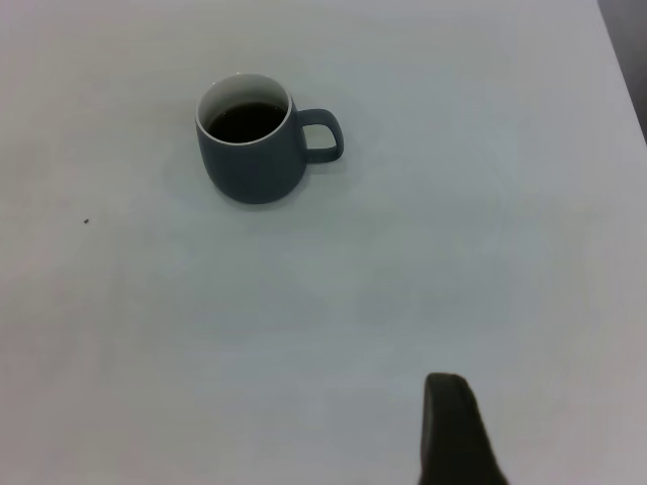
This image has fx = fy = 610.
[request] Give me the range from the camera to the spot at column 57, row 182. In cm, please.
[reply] Approximately 60.2 centimeters.
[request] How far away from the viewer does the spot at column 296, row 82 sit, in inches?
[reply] Approximately 25.9 inches.
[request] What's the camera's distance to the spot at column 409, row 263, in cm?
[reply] Approximately 54.0 centimeters.
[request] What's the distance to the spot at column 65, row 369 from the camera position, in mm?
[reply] Approximately 503 millimeters.
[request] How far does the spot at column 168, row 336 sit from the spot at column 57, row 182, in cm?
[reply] Approximately 20.8 centimeters.
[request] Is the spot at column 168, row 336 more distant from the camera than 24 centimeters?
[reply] Yep.
